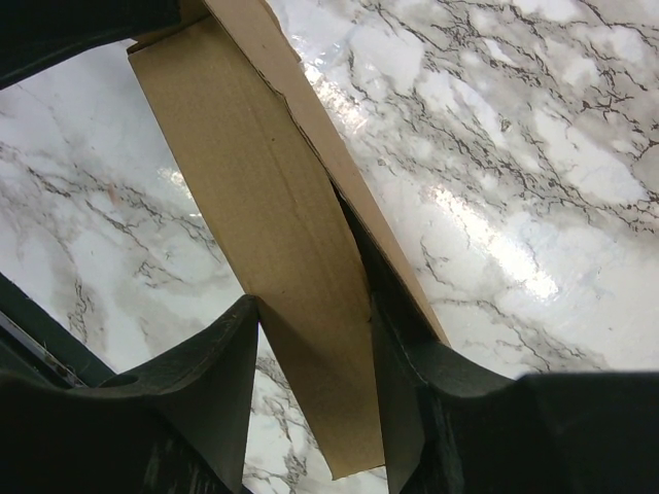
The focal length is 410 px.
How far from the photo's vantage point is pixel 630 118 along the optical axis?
21.5 cm

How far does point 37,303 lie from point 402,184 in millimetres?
243

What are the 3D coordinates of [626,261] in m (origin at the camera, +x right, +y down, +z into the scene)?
(0.167, 0.007, 0.227)

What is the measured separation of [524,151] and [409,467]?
198 mm

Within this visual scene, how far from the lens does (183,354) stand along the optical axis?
9.0cm

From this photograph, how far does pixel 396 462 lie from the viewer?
3.48 inches

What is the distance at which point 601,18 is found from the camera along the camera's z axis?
0.683ft

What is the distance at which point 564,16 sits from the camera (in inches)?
8.24

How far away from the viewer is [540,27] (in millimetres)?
211

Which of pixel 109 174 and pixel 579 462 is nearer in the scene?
pixel 579 462

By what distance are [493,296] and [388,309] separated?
13.5cm

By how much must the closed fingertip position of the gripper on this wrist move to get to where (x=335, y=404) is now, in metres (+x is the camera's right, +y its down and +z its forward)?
(0.007, 0.040, 0.005)

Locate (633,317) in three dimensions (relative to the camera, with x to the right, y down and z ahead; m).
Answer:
(0.175, 0.040, 0.232)

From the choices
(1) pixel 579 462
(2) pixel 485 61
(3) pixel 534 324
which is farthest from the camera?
(3) pixel 534 324

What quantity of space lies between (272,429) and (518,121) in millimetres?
237

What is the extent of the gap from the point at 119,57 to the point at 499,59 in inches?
8.37

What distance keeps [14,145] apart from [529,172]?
304 mm

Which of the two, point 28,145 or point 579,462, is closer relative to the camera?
point 579,462

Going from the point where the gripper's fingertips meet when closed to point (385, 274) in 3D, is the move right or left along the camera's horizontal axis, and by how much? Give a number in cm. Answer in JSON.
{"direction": "right", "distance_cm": 2.5}

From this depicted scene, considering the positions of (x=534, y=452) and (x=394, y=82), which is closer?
(x=534, y=452)

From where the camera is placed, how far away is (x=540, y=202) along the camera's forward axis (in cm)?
22.5

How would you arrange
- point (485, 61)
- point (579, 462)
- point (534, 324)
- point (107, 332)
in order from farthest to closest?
point (107, 332), point (534, 324), point (485, 61), point (579, 462)

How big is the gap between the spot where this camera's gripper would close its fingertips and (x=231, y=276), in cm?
11.1

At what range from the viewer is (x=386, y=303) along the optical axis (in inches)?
5.18

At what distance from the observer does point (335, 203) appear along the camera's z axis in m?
0.143

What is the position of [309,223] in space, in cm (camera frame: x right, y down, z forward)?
(-0.8, -0.9, 14.4)

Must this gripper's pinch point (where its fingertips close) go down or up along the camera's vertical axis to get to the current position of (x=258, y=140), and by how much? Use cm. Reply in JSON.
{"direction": "up", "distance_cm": 5.7}
